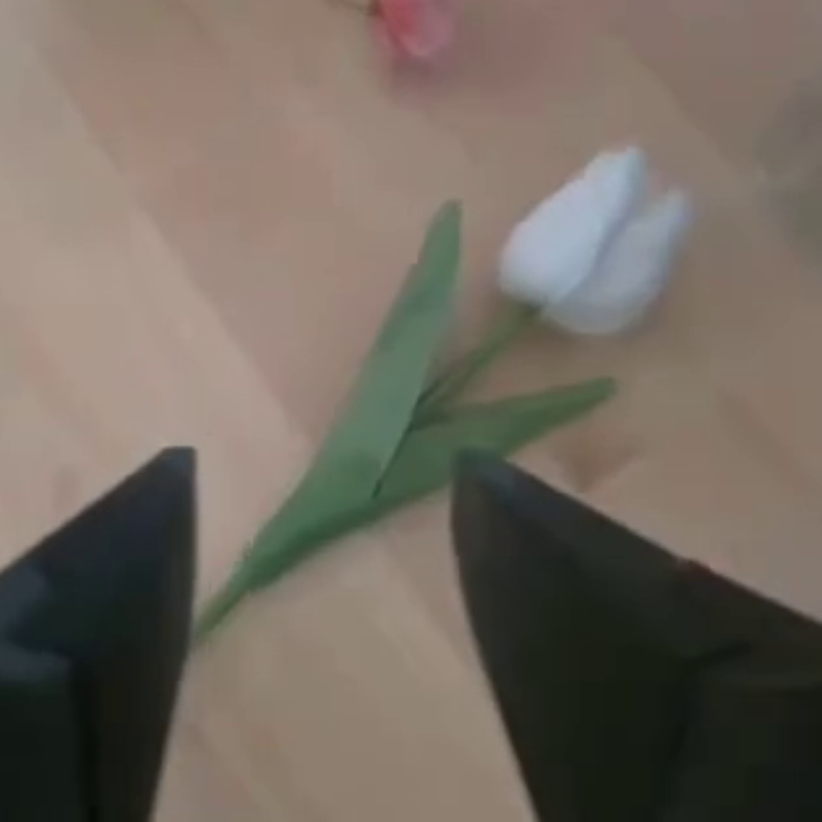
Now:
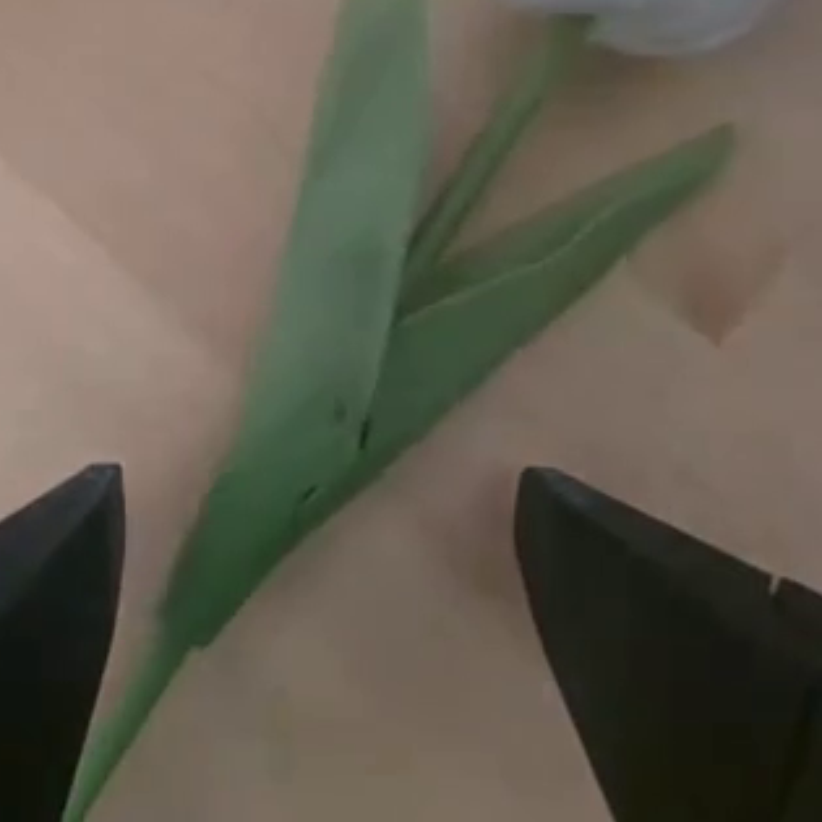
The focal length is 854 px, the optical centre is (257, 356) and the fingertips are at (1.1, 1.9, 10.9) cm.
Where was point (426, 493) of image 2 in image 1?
[405, 541]
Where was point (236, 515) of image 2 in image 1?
[293, 516]
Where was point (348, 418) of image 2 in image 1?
[369, 478]
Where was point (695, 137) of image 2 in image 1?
[591, 379]
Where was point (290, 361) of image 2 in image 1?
[350, 440]
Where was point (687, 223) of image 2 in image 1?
[581, 426]
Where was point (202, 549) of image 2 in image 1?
[270, 532]
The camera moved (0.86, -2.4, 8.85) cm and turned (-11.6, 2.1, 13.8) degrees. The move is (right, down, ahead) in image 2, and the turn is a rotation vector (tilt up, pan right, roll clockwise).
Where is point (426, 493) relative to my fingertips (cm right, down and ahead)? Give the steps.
Match in image 1: (405, 541)
Lens distortion: small
Corrected for the turn = (405, 541) rotated by (11.6, -2.1, -13.8) degrees = (389, 331)
Disparity in y = 331 − 493 = -162 px
Pixels from centre = 331 − 356 = -25 px
Depth = (focal length × move down − pixels from centre × move ahead) / disparity = (854 × (-2.4) − (-25) × 8.85) / (-162) = (-2049.6 − (-221.25)) / (-162) = -1828.35 / (-162) = 11.3 cm
Right of the camera = (x − centre x) × depth / focal length = (426 − 257) × 11.3 / 854 = 2.2 cm
Down from the camera = (y − centre y) × depth / focal length = (493 − 356) × 11.3 / 854 = 1.8 cm
Offset = (right, down, depth) − fingertips = (2.2, 1.8, 11.3) − (1.1, 1.9, 10.9) = (1.1, -0.1, 0.4) cm
Between the fingers? yes
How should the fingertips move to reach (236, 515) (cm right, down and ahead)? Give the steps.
Match in image 1: (293, 516)
Lens distortion: small
Corrected for the turn = (293, 516) rotated by (11.6, -2.1, -13.8) degrees = (277, 334)
Disparity in y = 334 − 515 = -181 px
Pixels from centre = 334 − 356 = -22 px
Depth = (focal length × move down − pixels from centre × move ahead) / disparity = (854 × (-2.4) − (-22) × 8.85) / (-181) = (-2049.6 − (-194.7)) / (-181) = -1854.9 / (-181) = 10.2 cm
Right of the camera = (x − centre x) × depth / focal length = (236 − 257) × 10.2 / 854 = -0.3 cm
Down from the camera = (y − centre y) × depth / focal length = (515 − 356) × 10.2 / 854 = 1.9 cm
Offset = (right, down, depth) − fingertips = (-0.3, 1.9, 10.2) − (1.1, 1.9, 10.9) = (-1.4, 0.0, -0.7) cm
Between the fingers? yes
